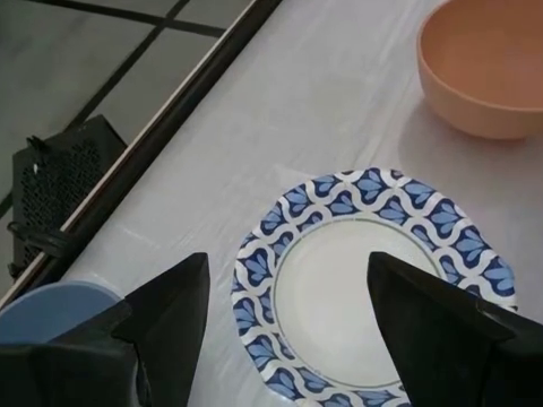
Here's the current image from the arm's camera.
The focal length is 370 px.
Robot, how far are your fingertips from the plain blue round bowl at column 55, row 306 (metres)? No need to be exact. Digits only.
0.24
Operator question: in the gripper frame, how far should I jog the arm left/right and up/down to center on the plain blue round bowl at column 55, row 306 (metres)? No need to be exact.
left: 0.16 and down: 0.11
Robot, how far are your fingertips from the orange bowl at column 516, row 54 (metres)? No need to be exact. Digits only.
0.38
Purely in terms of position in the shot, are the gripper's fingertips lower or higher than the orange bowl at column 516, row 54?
lower
